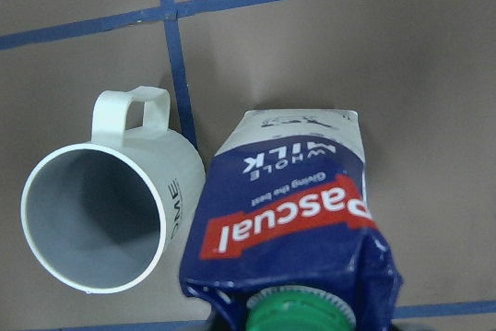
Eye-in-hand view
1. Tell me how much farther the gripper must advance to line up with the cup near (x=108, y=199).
about 14.6 centimeters
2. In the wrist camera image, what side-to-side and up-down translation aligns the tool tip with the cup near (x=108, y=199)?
11.6 centimeters left / 0.5 centimeters up
